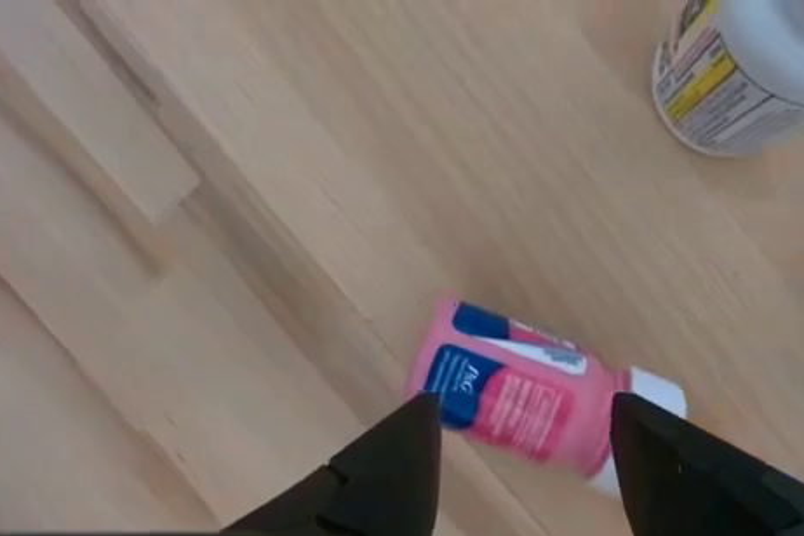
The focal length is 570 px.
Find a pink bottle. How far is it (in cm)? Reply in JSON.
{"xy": [528, 392], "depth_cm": 15.5}
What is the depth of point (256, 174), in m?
0.191
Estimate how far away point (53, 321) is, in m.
0.347
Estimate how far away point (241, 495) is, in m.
0.351
